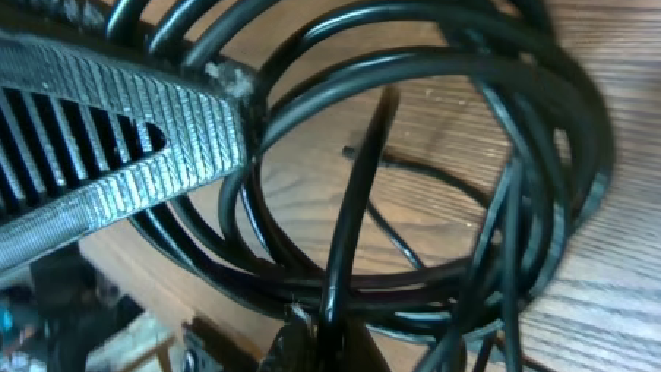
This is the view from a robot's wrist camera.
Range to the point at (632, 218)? The point at (632, 218) appears at a camera distance of 19.4 cm.
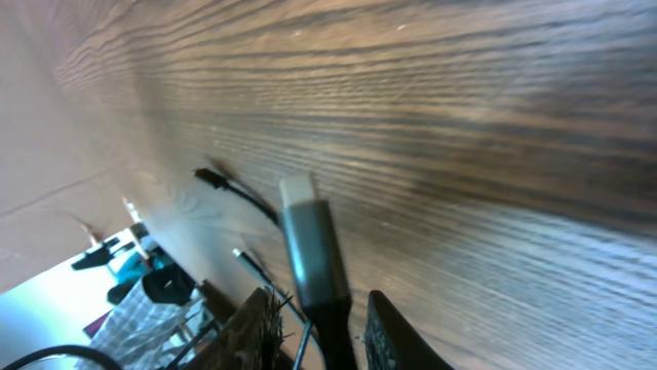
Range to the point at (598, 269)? The point at (598, 269) appears at a camera distance of 8.0 cm.
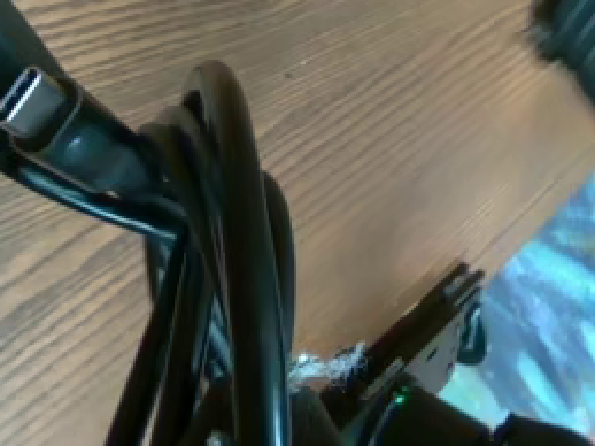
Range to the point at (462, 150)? The point at (462, 150) appears at a camera distance of 50.5 cm.
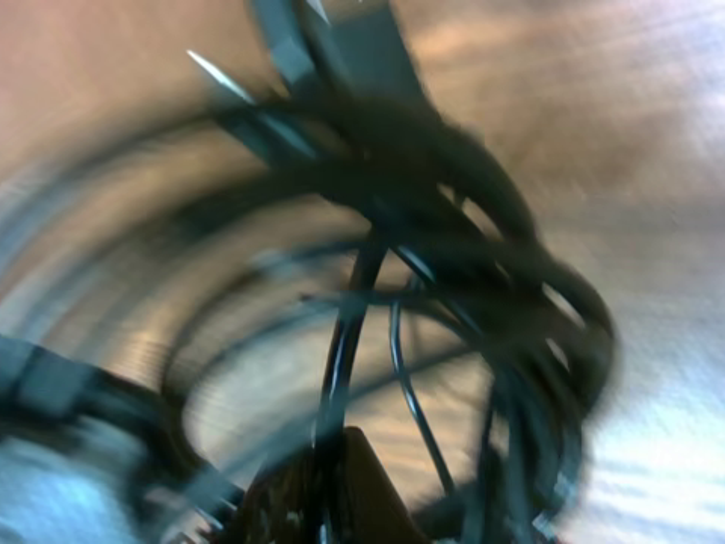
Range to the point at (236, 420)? The point at (236, 420) appears at a camera distance of 38.4 cm.
